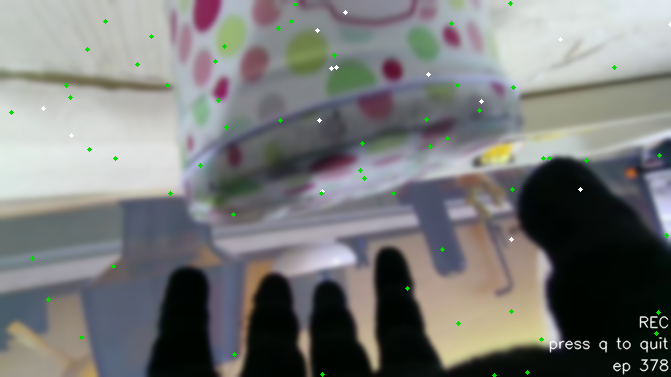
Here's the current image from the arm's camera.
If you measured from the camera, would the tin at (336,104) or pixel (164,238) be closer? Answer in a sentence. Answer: In this photo, of the tin at (336,104) and pixel (164,238), the one closer to the camera is the tin at (336,104).
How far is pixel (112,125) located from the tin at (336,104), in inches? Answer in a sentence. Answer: Between pixel (112,125) and the tin at (336,104), the distance is 8.5 in.
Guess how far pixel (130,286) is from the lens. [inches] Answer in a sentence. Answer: The photo places pixel (130,286) at a depth of 15.2 in.
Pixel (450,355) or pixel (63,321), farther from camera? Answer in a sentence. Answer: Seen from the camera, of pixel (450,355) and pixel (63,321) the further one is pixel (450,355).
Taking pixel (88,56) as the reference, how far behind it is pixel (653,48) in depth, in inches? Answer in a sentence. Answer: The range offset of pixel (653,48) beyond pixel (88,56) is 3.0 in.
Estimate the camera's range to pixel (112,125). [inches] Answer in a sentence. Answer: From the viewpoint of this photo, pixel (112,125) is 8.1 in away.
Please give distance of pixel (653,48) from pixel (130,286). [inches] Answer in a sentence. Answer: A straight line from pixel (653,48) to pixel (130,286) would be 23.3 in long.
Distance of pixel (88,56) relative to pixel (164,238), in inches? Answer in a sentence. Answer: The direct distance between pixel (164,238) and pixel (88,56) works out to 13.6 in.
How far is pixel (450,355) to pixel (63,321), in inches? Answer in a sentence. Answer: The 3D distance between pixel (450,355) and pixel (63,321) comes to 23.4 in.
